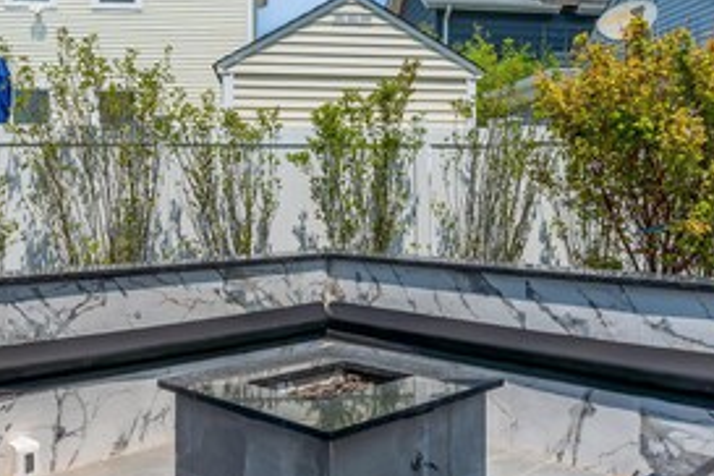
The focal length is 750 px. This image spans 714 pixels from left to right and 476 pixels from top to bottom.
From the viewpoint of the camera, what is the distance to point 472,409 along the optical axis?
325 centimetres

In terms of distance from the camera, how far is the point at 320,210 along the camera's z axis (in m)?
7.49

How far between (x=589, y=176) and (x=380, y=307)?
2.10m

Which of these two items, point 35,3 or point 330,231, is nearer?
point 330,231

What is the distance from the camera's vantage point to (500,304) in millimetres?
4579

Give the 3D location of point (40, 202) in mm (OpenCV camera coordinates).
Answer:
(-2982, -342, 6964)

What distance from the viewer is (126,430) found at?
13.2 ft

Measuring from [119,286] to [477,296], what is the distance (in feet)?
7.05

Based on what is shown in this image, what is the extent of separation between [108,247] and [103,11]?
5583 millimetres

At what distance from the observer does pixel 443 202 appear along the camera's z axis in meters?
7.66

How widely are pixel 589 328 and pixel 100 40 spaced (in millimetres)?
9323

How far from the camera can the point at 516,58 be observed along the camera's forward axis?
17312 mm

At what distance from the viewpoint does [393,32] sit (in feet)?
30.2

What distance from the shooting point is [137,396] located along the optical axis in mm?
4041

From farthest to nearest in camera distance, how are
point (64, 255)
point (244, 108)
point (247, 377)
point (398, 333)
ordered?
1. point (244, 108)
2. point (64, 255)
3. point (398, 333)
4. point (247, 377)

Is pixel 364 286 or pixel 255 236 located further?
pixel 255 236

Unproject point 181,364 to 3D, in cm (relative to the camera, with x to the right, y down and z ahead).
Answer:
(-99, 70, 422)

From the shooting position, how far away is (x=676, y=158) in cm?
546

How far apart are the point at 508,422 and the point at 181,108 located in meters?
4.55

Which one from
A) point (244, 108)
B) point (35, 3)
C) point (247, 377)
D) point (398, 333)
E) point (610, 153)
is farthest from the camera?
point (35, 3)

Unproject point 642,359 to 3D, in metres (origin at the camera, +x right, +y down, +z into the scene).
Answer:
(1.34, 0.57, 3.66)

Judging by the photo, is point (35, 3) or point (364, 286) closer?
point (364, 286)

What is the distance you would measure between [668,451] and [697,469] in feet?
0.65
